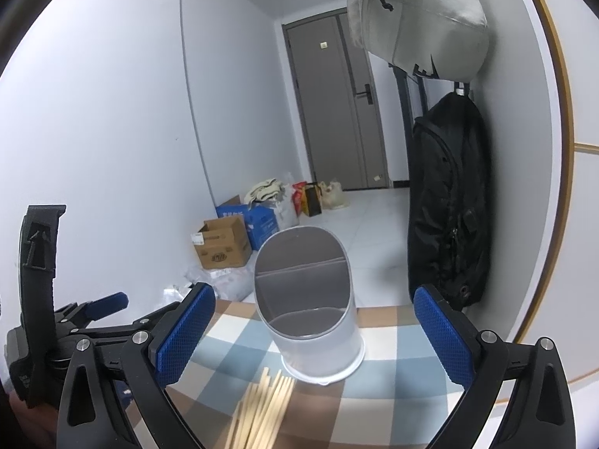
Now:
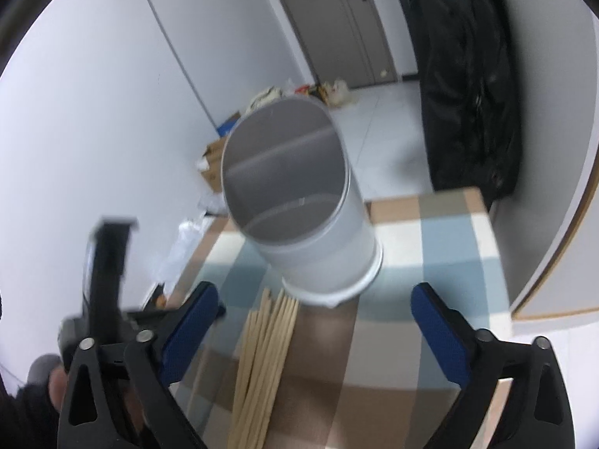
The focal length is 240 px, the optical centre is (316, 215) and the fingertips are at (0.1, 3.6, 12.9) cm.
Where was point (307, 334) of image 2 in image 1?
[301, 405]
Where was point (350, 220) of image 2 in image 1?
[348, 327]
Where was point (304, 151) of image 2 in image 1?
[320, 273]
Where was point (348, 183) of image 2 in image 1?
[351, 301]
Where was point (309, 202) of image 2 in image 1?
[320, 311]
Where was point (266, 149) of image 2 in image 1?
[288, 264]
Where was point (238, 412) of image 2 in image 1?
out of view
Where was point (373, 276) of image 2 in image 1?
[356, 366]
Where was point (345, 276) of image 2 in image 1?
[336, 365]
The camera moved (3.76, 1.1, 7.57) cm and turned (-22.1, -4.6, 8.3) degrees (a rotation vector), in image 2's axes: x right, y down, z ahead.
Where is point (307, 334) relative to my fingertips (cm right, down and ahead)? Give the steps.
Same point in image 1: (301, 405)
Lens distortion: too large to triangulate
Depth by eye ≈ 21.6 cm
Right of the camera ≈ -0.9 cm
Down from the camera ≈ 11.7 cm
From the fingertips = (right, down, depth) − fingertips = (-0.9, 11.7, 21.6) − (0.1, 3.6, 12.9) = (-1.0, 8.1, 8.7) cm
Between the fingers? no
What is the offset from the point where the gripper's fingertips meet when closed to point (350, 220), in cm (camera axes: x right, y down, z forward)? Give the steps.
Same point in image 1: (348, 327)
Lens distortion: too large to triangulate
Depth by eye ≈ 17.7 cm
Right of the camera = (x − centre x) × depth / focal length = (350 − 316) × 17.7 / 240 = 2.5 cm
Down from the camera = (y − centre y) × depth / focal length = (220 − 215) × 17.7 / 240 = 0.4 cm
From the fingertips = (right, down, depth) − fingertips = (2.5, 0.4, 17.7) − (0.1, 3.6, 12.9) = (2.4, -3.2, 4.8) cm
Between the fingers? no
